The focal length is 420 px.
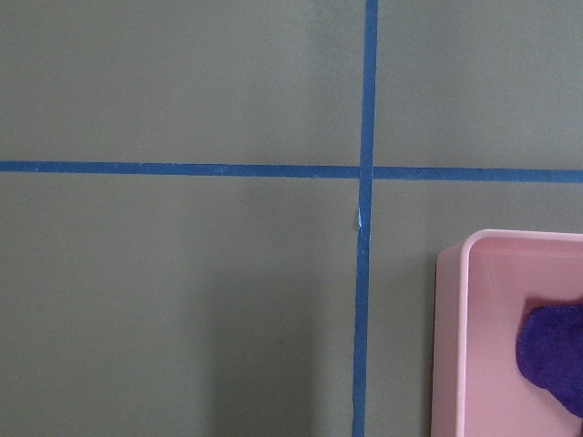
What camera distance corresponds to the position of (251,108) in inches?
13.95

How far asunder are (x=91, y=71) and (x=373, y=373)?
1.153 feet

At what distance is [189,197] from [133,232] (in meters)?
0.057

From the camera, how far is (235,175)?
35.3cm

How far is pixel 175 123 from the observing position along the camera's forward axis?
361mm

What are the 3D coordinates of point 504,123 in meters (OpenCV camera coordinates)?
(0.166, -0.074, 0.331)

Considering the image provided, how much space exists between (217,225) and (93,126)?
14.3cm

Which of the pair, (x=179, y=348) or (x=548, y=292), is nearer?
(x=548, y=292)

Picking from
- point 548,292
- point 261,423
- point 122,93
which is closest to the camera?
point 548,292

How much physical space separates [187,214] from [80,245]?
98 millimetres

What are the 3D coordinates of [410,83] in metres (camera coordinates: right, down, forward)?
(0.095, -0.108, 0.341)

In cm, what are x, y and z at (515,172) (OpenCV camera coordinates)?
(17.3, -3.5, 32.7)

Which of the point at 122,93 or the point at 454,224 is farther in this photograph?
the point at 122,93

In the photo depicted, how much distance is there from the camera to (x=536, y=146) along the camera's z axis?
1.072 ft

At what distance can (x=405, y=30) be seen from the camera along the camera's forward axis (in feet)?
1.128

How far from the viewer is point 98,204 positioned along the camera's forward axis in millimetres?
364

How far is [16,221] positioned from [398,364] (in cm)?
34.8

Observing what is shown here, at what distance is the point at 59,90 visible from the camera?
375mm

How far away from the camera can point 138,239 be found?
35.8 cm

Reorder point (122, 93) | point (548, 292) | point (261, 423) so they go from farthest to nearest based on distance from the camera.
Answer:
point (122, 93) → point (261, 423) → point (548, 292)

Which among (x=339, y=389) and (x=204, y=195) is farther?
(x=204, y=195)

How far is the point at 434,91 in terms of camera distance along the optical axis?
0.338 m

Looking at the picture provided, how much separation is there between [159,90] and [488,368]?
348 millimetres
